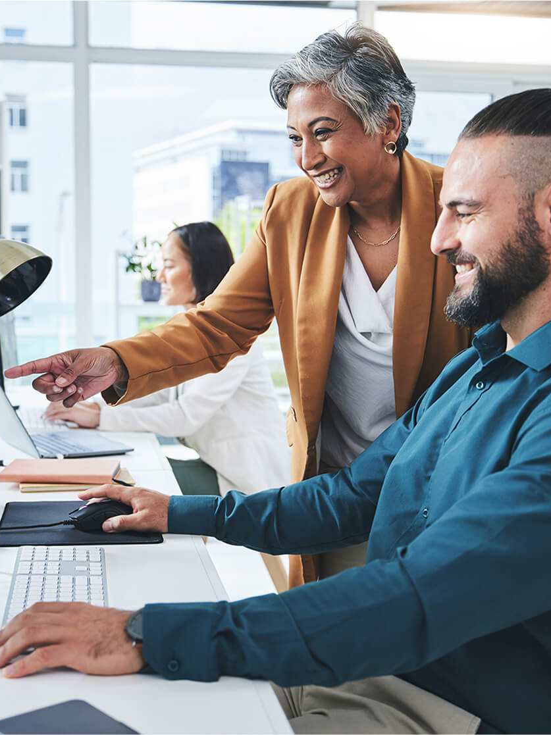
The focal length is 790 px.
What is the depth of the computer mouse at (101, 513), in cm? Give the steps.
Endpoints: (67, 523), (132, 509)
Physical size: about 11.2 cm
Size in pixels = sqrt((132 - 67)^2 + (523 - 509)^2) = 66 px
Distance from the camera = focal length * physical size / size in pixels = 790 * 11.2 / 66 = 134.1 cm
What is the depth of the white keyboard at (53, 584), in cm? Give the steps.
Endpoints: (9, 587), (107, 587)
Physical size: about 13.7 cm
Size in pixels = 107 - 9 = 98 px
Distance from the camera = focal length * physical size / size in pixels = 790 * 13.7 / 98 = 110.4 cm
